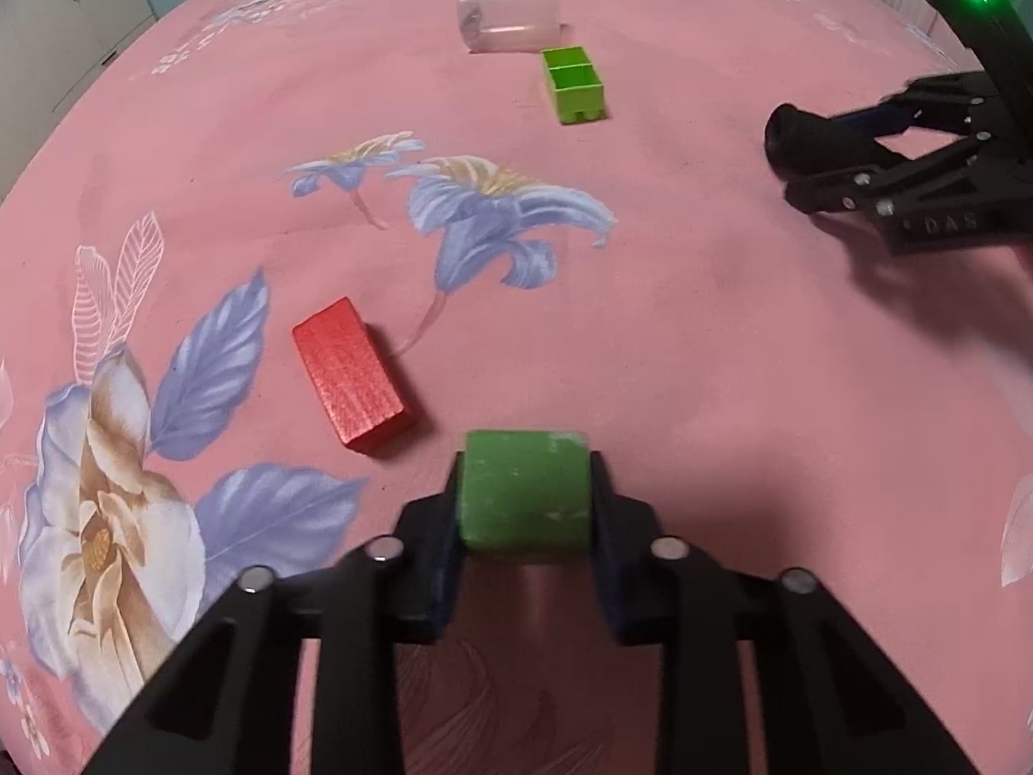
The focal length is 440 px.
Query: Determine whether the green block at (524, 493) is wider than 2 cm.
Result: Yes.
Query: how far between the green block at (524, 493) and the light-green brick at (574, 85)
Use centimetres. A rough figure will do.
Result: Straight line: 17 cm.
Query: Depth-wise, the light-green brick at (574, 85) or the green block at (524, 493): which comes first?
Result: The green block is the nearer one.
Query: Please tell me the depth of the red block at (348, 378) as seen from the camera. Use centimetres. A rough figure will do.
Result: Around 11 cm.
